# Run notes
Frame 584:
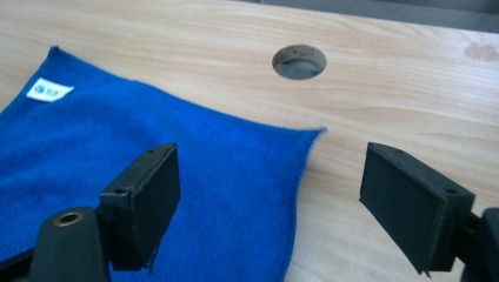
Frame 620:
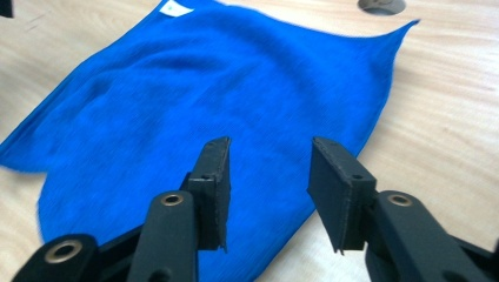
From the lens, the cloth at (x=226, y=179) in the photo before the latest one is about 0.176m away.
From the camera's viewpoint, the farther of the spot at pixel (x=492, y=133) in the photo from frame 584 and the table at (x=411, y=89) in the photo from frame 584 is the table at (x=411, y=89) in the photo from frame 584.
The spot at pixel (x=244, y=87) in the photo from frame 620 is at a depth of 0.224m.
